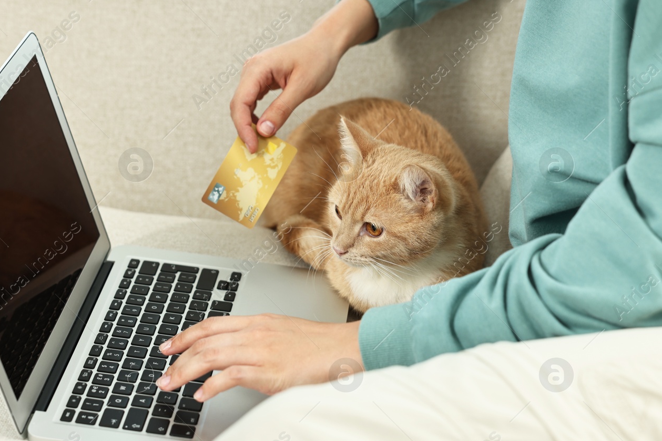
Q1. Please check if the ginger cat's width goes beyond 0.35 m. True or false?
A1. false

